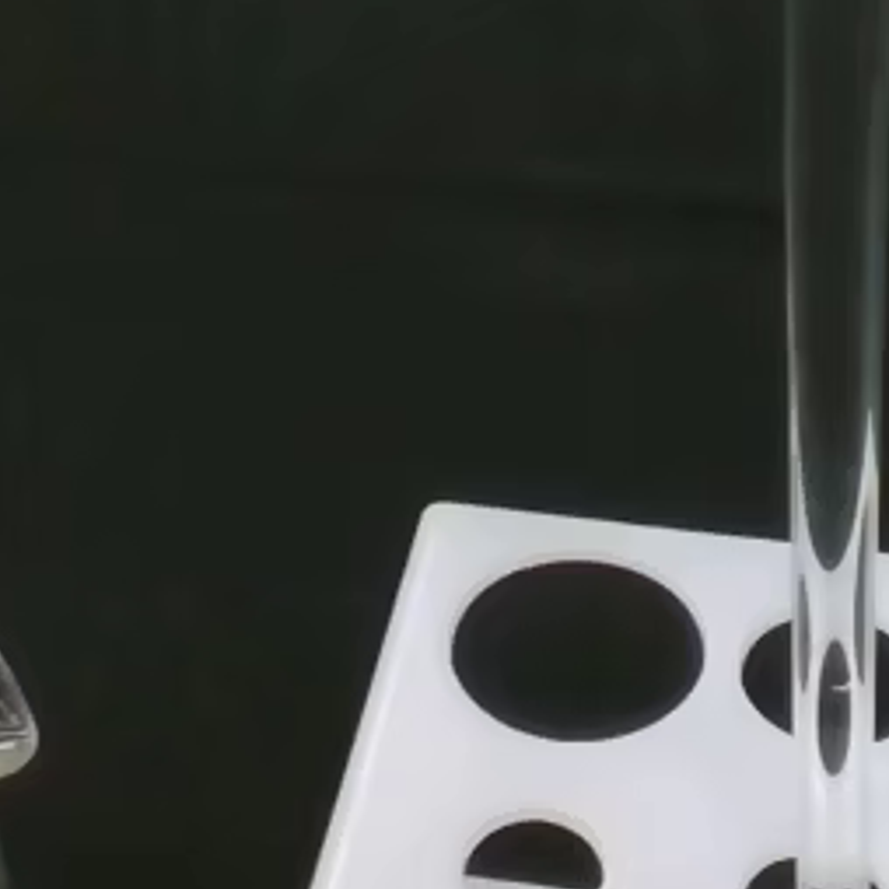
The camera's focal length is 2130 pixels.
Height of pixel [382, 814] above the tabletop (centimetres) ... 9
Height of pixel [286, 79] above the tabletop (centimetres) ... 0
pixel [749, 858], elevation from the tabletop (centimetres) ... 9
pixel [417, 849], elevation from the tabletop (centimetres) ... 9
